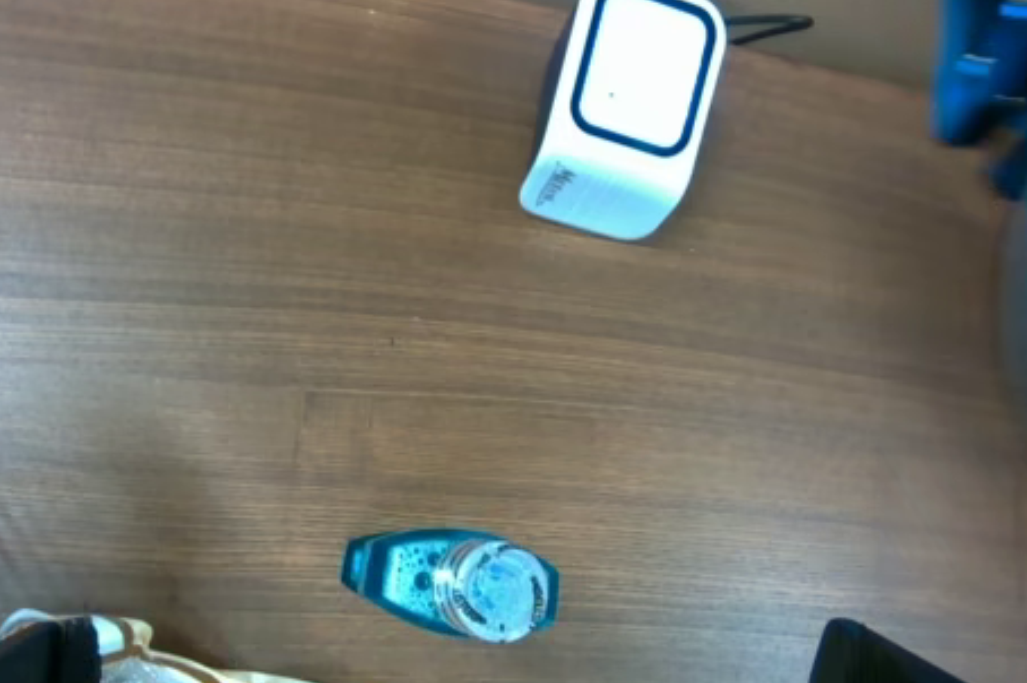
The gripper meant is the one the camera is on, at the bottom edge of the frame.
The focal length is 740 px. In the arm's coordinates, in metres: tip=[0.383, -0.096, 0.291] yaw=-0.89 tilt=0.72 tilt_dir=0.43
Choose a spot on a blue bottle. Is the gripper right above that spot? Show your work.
Blue bottle: pixel (469, 584)
Going straight down, the gripper lands at: (320, 596)
Offset right in the picture: about 0.043 m
Offset up in the picture: about 0.008 m
Picture right, in the arm's axes = (cos(yaw), sin(yaw)) = (cos(-0.89), sin(-0.89)) = (0.629, -0.777)
Picture up, in the arm's axes = (-sin(yaw), cos(yaw)) = (0.777, 0.629)
Move = offset right * picture right + offset up * picture up = 0.043 * (0.629, -0.777) + 0.008 * (0.777, 0.629) = (0.033, -0.028) m
New position = tip + move = (0.383, -0.096) + (0.033, -0.028) = (0.416, -0.124) m
Length of the move = sqrt(0.033^2 + (-0.028)^2) = 0.043 m
Lined up (within 0.02 m)? 0.043 >= 0.02, so no
